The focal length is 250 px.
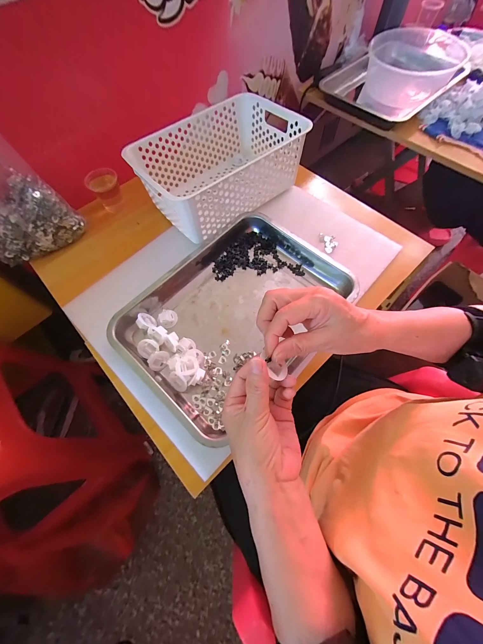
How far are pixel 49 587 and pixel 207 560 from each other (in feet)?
1.406

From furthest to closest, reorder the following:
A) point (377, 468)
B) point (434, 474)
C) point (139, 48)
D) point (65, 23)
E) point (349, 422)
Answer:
point (139, 48)
point (65, 23)
point (349, 422)
point (377, 468)
point (434, 474)

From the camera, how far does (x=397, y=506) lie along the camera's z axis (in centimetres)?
20.6

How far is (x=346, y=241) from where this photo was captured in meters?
0.505

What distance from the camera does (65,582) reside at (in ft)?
2.302

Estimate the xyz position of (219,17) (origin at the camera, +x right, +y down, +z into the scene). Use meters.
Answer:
(-0.045, -0.612, 0.502)

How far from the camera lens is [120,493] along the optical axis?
73.7 cm

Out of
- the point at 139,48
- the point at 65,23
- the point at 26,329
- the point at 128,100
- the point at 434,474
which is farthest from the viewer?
the point at 26,329

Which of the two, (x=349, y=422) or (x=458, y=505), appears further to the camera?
(x=349, y=422)

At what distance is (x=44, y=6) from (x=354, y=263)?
63.1 cm

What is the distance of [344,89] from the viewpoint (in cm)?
71.7

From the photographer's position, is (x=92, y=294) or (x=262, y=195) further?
(x=262, y=195)

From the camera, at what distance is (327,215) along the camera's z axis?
0.539 metres

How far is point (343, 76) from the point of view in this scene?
0.697m

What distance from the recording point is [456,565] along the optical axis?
0.152 m

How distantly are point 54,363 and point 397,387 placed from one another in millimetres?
899

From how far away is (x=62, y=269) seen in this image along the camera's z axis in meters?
0.545

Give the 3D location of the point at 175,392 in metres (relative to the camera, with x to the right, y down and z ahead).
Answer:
(-0.103, 0.109, 0.391)

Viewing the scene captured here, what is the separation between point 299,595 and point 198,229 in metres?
0.496

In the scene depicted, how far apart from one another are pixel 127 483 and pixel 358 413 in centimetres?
73.6

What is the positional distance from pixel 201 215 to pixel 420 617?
50.8 centimetres

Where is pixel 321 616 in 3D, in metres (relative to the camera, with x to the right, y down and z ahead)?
(0.062, 0.228, 0.194)

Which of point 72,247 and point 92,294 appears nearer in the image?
point 92,294
